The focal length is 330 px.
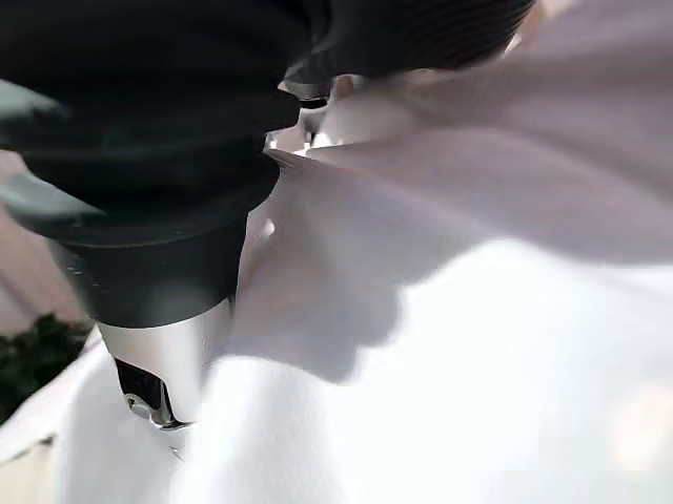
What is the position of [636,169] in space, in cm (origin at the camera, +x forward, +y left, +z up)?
(8.1, -7.6, 2.3)

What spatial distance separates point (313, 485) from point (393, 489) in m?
0.018

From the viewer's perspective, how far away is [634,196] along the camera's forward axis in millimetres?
80

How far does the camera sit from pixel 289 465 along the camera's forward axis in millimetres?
79

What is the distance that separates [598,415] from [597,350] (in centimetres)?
1.3

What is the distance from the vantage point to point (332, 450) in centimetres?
7.4

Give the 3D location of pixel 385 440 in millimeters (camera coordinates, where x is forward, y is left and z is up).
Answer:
(73, -13, -38)

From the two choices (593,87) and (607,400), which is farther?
(593,87)

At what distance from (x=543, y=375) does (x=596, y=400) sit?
1.1 cm

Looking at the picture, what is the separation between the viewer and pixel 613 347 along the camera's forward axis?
6.9cm

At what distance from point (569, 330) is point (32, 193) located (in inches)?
4.53

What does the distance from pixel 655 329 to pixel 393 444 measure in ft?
0.200

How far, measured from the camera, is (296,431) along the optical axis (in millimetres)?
78

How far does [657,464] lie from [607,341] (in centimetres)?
5.9

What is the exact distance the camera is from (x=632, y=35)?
8.9cm

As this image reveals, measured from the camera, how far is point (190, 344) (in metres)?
0.078

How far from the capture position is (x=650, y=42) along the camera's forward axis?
0.090m

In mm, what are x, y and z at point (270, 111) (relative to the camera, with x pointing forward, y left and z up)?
(62, 10, 28)

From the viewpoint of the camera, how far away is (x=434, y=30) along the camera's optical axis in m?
0.084
